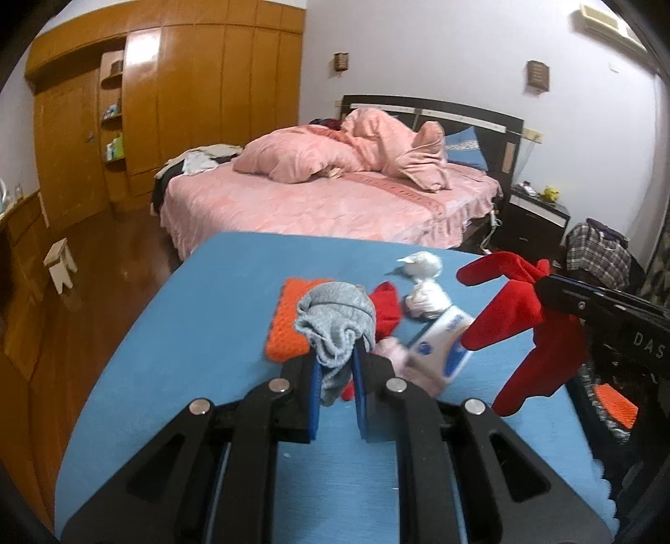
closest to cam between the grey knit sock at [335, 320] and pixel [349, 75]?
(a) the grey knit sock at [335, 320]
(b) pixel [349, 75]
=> a
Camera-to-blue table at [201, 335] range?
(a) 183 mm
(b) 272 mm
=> b
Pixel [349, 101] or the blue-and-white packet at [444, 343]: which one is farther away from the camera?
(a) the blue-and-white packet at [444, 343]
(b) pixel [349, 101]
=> b
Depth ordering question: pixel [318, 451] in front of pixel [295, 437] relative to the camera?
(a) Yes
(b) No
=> b
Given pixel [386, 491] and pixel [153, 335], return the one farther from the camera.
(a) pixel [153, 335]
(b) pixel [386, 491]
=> a
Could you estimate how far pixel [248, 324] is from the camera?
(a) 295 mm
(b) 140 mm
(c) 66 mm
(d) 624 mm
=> a
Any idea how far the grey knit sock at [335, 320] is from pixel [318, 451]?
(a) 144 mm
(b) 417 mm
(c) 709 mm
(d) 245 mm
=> a
